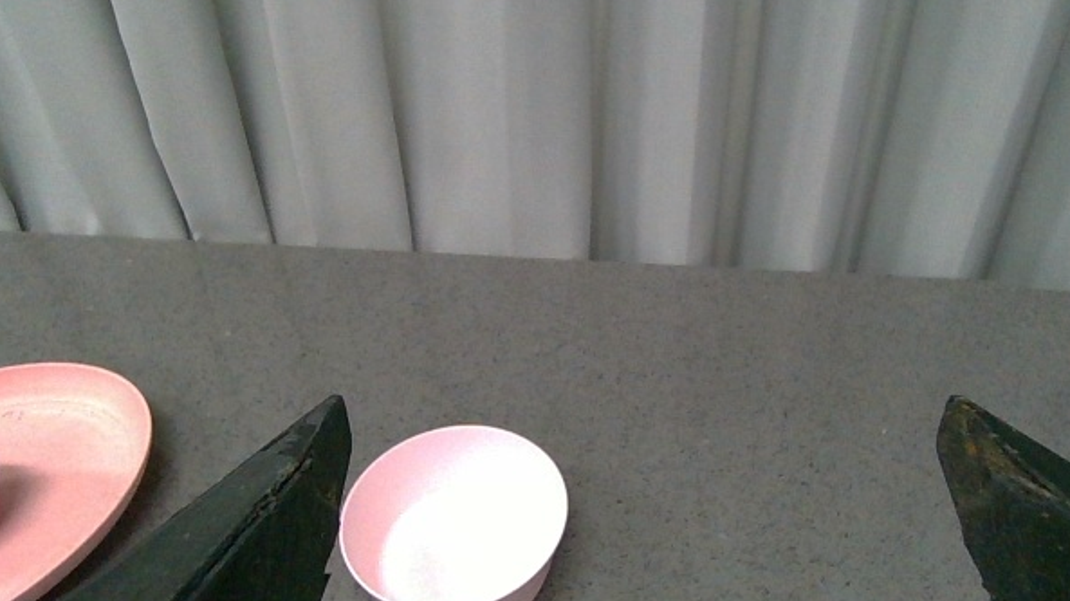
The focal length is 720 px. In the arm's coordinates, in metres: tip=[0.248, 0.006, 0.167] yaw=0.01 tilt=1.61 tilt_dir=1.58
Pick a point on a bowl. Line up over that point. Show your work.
Bowl: pixel (453, 531)
Going straight down, the gripper lands: below the picture
Gap right in the picture ≈ -0.086 m
Gap up in the picture ≈ 0.224 m
Picture right, in the arm's axes = (cos(yaw), sin(yaw)) = (cos(0.01), sin(0.01)) = (1.000, 0.010)
Picture up, in the arm's axes = (-sin(yaw), cos(yaw)) = (-0.010, 1.000)
Move = gap right × picture right + gap up × picture up = -0.086 × (1.000, 0.010) + 0.224 × (-0.010, 1.000) = (-0.088, 0.223) m
Goal = tip + move = (0.248, 0.006) + (-0.088, 0.223) = (0.160, 0.229) m
Distance to move = √((-0.088)² + 0.223²) = 0.240 m
Lined up before moving (within 0.02 m)? 0.240 ≥ 0.02, so no
